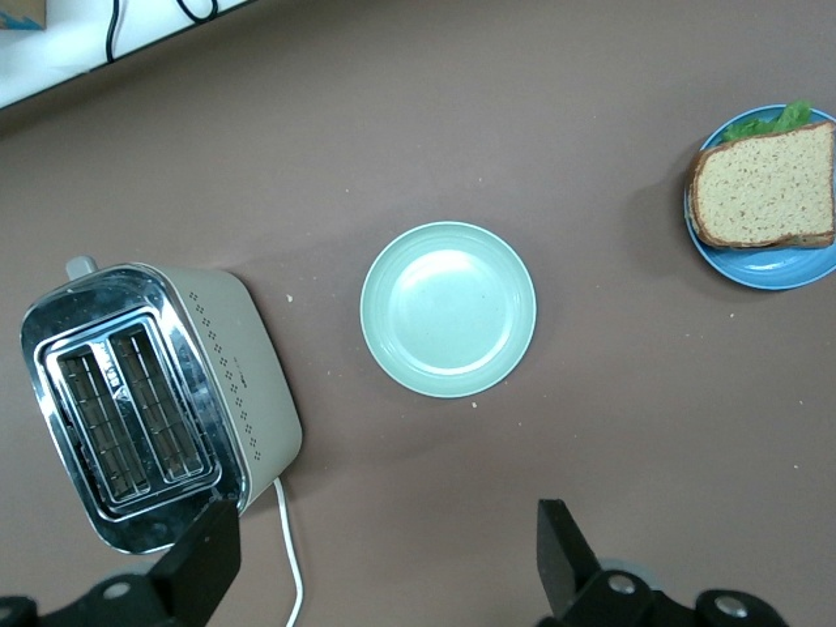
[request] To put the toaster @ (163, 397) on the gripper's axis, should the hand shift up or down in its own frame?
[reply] Down.
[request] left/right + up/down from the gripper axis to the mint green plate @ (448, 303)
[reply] Right 0.040 m, up 0.043 m.
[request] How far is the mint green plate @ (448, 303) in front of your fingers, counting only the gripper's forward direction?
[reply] 0.428 m.
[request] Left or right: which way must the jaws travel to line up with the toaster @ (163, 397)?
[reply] Left.
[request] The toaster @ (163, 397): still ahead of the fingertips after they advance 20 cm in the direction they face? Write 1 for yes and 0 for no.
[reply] 1
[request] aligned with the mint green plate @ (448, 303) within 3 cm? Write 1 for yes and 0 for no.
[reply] 0
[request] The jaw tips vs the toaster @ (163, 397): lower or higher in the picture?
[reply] Lower.
